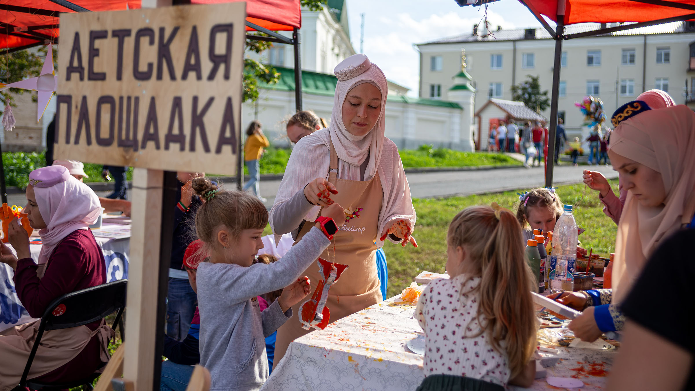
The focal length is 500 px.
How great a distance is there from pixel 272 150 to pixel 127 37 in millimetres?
17121

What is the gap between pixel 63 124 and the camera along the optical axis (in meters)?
1.41

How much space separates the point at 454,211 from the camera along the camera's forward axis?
9.95 m

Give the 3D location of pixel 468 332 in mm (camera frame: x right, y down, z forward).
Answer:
(371, 420, 1524)

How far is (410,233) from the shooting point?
8.27 ft

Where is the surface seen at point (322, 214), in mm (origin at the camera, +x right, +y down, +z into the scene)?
(-100, 76, 1987)

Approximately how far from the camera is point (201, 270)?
1980mm

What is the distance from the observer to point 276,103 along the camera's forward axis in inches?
746

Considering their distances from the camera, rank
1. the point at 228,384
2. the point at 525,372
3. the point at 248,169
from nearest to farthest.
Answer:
the point at 525,372
the point at 228,384
the point at 248,169

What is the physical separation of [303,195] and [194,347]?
90cm

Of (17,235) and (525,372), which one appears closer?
(525,372)

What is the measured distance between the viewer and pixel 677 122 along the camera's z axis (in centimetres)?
172

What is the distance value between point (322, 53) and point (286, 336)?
1095 inches

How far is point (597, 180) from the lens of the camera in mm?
2910

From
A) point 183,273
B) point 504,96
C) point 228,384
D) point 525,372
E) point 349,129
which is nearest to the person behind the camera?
point 525,372

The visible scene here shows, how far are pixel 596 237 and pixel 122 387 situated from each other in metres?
7.89

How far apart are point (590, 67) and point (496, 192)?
42.1 m

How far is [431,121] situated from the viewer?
25.2 m

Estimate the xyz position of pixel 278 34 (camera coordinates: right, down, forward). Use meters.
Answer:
(-0.59, -1.38, 4.27)

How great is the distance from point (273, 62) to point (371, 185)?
88.8 ft

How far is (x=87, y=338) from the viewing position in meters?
2.63

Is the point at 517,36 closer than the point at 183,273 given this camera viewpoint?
No

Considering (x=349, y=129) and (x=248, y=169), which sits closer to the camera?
(x=349, y=129)
